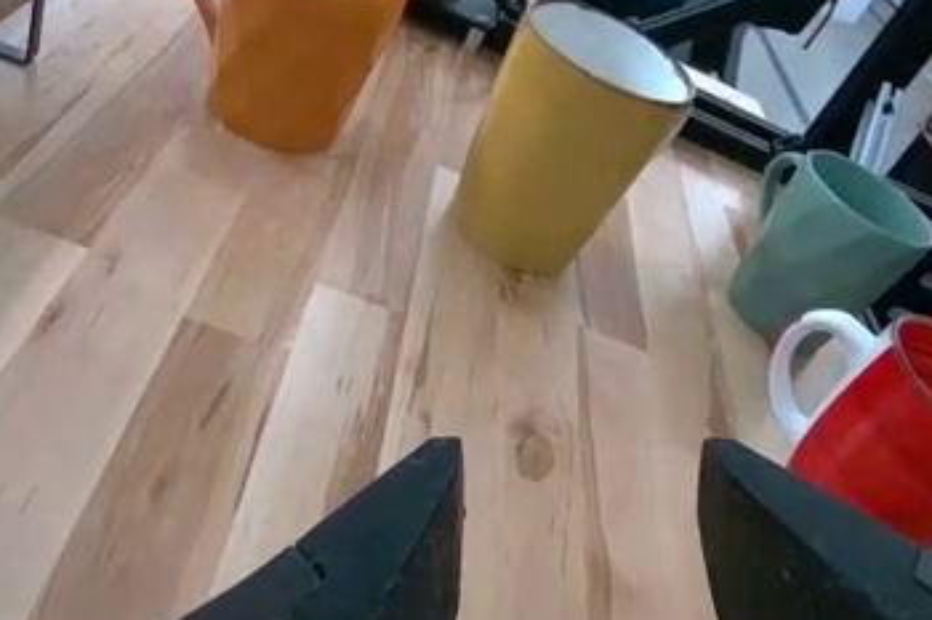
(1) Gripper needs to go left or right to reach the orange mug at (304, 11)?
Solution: left
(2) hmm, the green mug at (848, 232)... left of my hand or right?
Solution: right
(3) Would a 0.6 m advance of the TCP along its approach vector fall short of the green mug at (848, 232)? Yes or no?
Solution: No.
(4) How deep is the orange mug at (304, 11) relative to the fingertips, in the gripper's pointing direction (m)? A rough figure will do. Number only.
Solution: 0.33
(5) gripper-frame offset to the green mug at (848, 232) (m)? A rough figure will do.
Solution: 0.17 right, then 0.06 down, then 0.37 forward
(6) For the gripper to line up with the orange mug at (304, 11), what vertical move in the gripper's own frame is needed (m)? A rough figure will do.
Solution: 0.06 up
